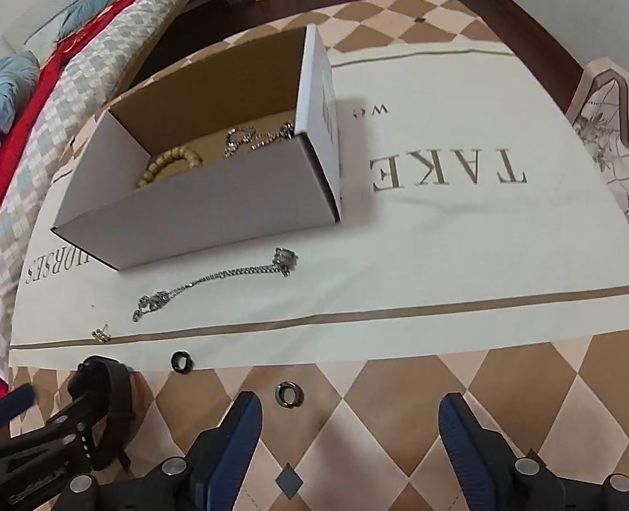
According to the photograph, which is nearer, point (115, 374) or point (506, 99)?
point (115, 374)

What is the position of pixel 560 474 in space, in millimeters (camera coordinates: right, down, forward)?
(115, 99, 104)

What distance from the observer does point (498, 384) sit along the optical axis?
0.135 metres

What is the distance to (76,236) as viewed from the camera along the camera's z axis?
0.611 feet

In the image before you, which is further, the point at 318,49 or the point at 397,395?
the point at 318,49

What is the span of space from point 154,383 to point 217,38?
5.632 feet

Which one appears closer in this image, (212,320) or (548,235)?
(548,235)

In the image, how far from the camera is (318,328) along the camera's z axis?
17.2cm

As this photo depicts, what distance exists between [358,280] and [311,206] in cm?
4.6

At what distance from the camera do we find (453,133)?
0.202 metres

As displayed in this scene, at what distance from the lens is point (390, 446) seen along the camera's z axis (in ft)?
0.449

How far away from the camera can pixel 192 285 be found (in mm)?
207

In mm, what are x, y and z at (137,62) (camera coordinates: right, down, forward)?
(-460, -512, 698)

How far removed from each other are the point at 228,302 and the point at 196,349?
0.033 metres

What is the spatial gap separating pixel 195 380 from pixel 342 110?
0.207m

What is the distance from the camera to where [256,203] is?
0.570 feet

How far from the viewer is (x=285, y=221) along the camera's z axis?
19.0 cm

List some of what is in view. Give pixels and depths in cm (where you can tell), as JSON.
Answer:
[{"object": "cream printed runner", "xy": [408, 244], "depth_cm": 17.7}, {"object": "black watch", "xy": [105, 410], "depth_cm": 16.7}, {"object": "silver necklace", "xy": [249, 271]}, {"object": "open cardboard box", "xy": [219, 211], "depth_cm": 17.8}, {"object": "wooden bead bracelet", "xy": [167, 159]}]
